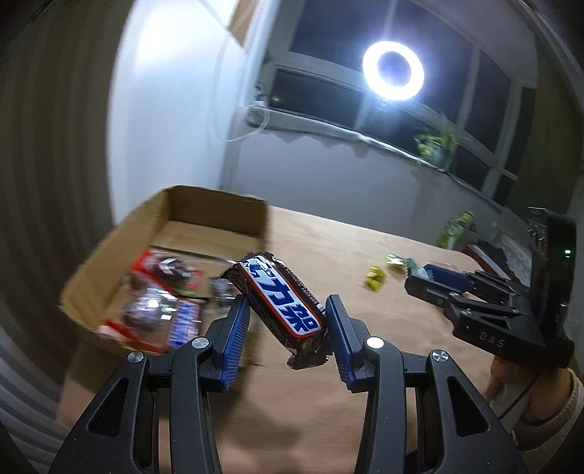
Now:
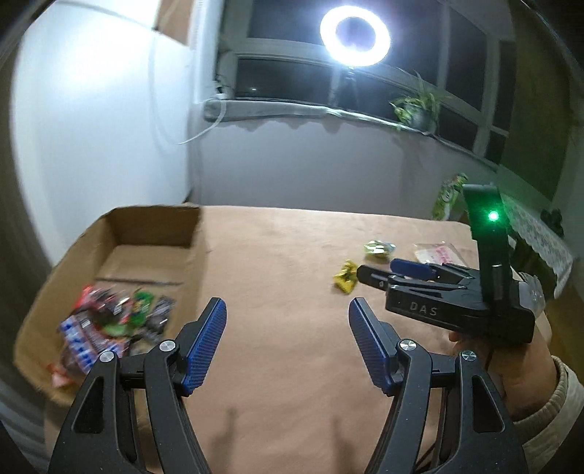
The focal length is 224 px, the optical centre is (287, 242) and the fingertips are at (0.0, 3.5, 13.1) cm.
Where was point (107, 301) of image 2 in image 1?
[175, 265]
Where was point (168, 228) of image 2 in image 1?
[230, 214]
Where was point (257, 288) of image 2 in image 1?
[300, 276]
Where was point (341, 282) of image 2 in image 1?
[371, 281]
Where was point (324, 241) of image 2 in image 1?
[354, 249]
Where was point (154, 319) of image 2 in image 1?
[220, 290]
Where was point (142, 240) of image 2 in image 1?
[198, 220]
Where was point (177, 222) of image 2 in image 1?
[241, 210]
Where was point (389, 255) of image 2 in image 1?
[404, 267]
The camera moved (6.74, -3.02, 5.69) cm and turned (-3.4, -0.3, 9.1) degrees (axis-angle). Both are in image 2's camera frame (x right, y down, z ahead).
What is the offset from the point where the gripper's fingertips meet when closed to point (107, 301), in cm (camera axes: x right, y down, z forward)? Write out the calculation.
In image 1: (175, 265)
Lens distortion: too large to triangulate
Estimated depth ≈ 16.9 cm
Right of the camera ≈ -18.4 cm
Down from the camera ≈ 6.0 cm
Offset = (right, down, depth) − fingertips = (-18.4, 6.0, 16.9) − (0.0, 3.5, 13.1) = (-18.4, 2.5, 3.8) cm
Between the fingers? no
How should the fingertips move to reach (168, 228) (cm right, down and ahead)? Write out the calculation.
In image 1: (230, 214)
Lens distortion: too large to triangulate
Estimated depth ≈ 27.9 cm
Right of the camera ≈ -16.5 cm
Down from the camera ≈ -2.0 cm
Offset = (right, down, depth) − fingertips = (-16.5, -2.0, 27.9) − (0.0, 3.5, 13.1) = (-16.5, -5.5, 14.8) cm
Between the fingers? no
